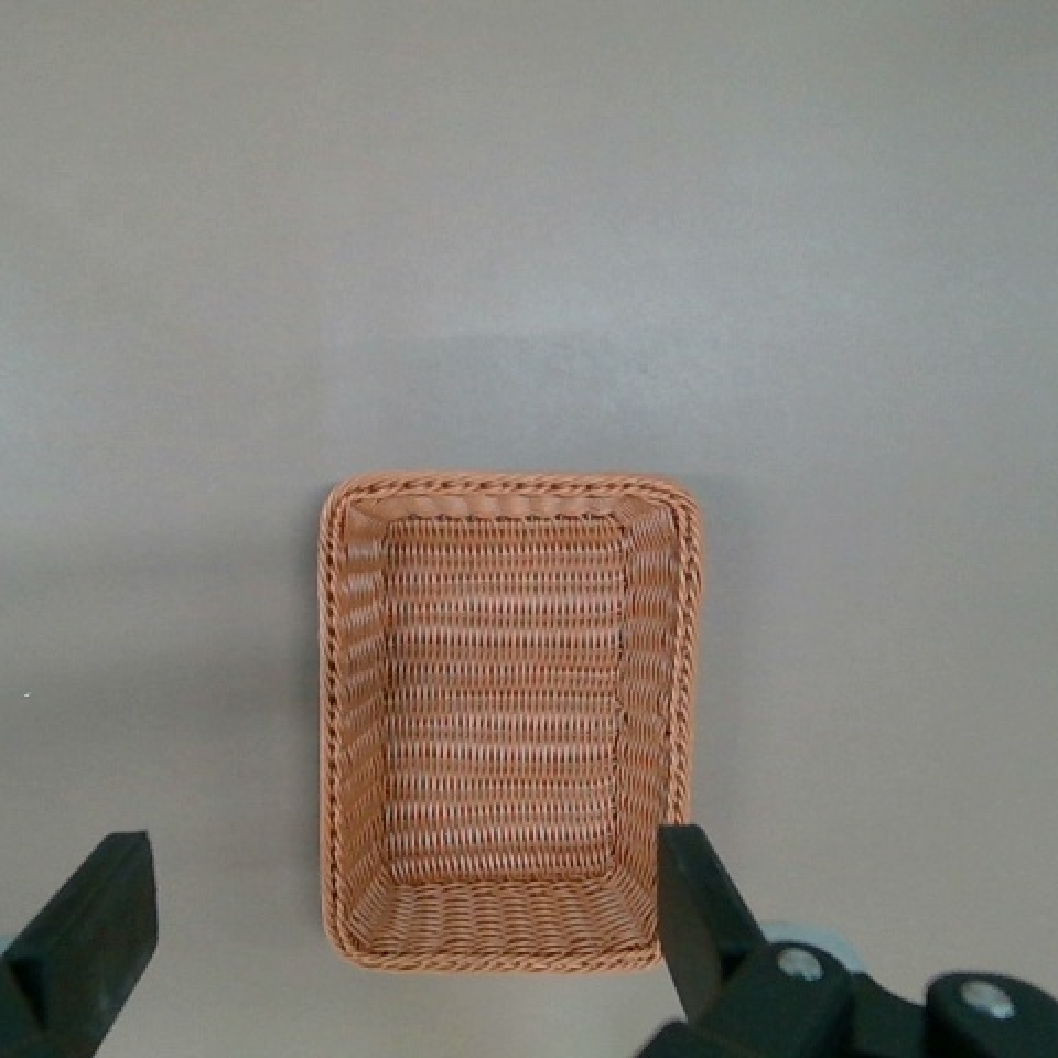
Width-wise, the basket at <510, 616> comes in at 24.2 cm.
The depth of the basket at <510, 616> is 60.5 cm.
